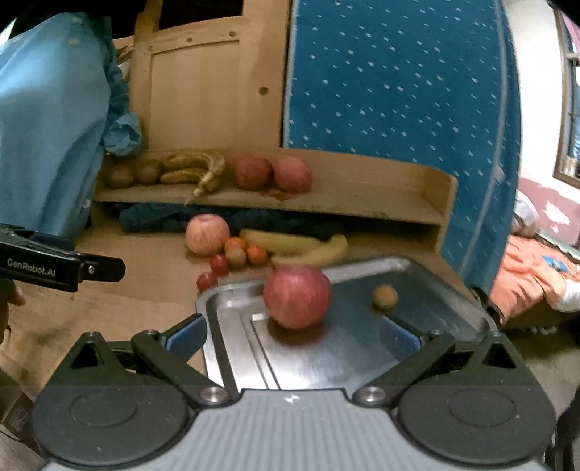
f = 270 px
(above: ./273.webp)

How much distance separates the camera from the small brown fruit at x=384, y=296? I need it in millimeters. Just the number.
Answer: 286
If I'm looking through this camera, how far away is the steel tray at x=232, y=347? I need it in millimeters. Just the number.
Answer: 233
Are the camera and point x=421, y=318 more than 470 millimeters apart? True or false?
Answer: False.
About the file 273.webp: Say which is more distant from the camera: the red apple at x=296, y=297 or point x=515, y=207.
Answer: point x=515, y=207
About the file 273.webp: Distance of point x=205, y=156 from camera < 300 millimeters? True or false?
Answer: False.
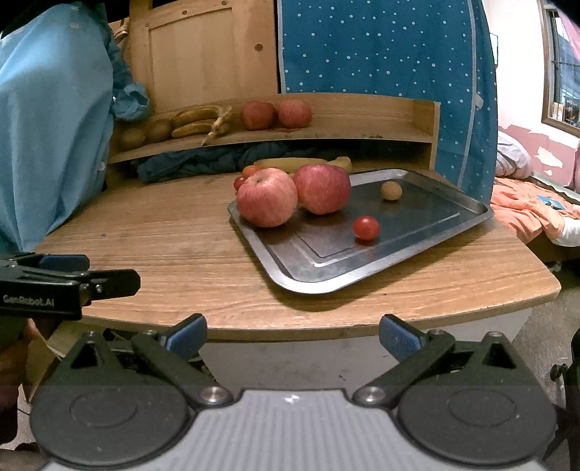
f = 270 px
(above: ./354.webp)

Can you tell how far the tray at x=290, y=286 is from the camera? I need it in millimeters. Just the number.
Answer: 188
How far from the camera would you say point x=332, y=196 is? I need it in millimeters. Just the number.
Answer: 282
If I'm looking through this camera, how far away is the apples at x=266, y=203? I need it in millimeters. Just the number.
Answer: 255
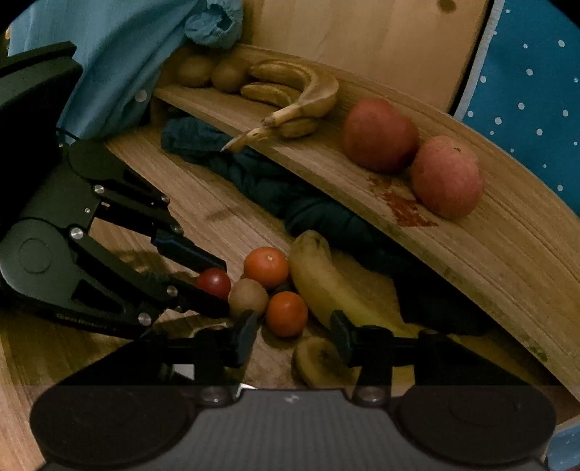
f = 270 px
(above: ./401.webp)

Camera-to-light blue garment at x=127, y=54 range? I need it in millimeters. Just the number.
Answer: 237
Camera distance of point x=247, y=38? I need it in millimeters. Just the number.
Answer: 306
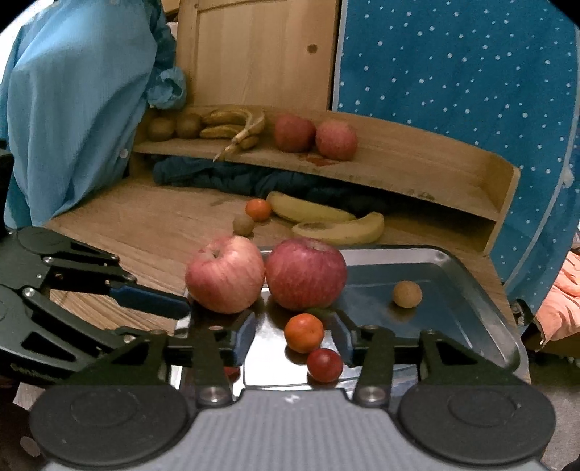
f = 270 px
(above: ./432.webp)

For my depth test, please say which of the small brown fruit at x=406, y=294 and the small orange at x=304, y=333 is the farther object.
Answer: small brown fruit
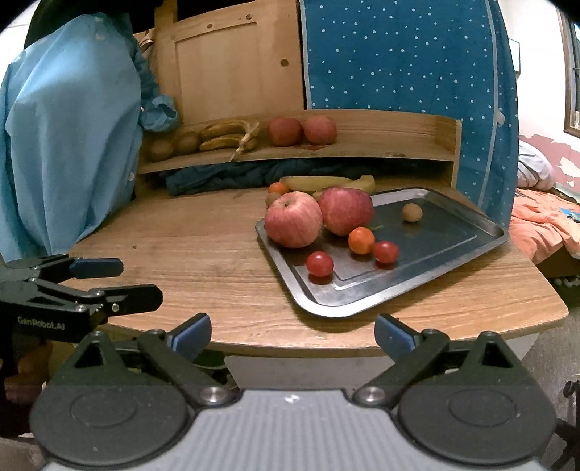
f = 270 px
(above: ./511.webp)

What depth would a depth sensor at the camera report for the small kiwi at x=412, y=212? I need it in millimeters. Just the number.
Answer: 330
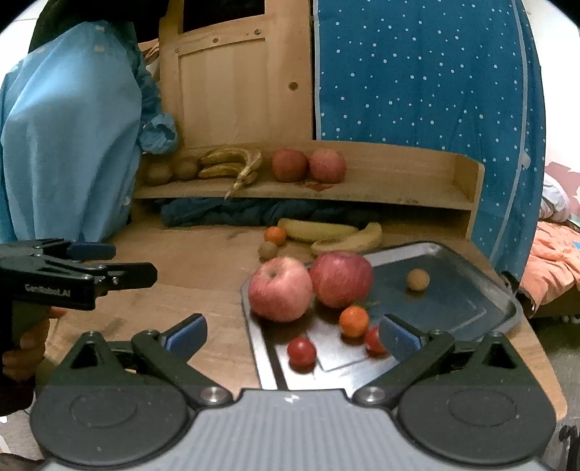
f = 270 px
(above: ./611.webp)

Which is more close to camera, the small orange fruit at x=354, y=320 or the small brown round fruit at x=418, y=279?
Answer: small orange fruit
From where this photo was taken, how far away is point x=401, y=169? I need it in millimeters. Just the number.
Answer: 474
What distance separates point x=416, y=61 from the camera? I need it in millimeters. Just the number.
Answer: 364
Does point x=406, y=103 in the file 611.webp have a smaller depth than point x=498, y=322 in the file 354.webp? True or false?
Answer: False.
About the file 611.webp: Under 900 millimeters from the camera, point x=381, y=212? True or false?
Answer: True.
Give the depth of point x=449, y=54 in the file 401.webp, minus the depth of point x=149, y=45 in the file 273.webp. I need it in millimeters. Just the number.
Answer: -220
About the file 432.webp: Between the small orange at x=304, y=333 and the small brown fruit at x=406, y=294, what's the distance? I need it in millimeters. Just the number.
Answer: 107
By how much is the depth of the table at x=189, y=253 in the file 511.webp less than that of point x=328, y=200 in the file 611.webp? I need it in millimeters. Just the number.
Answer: 138
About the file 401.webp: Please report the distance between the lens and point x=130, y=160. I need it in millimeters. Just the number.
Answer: 286
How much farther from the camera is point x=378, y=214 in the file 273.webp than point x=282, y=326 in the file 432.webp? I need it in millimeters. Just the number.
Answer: 192
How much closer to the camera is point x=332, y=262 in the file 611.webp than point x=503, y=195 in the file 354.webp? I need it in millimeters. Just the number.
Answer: 866
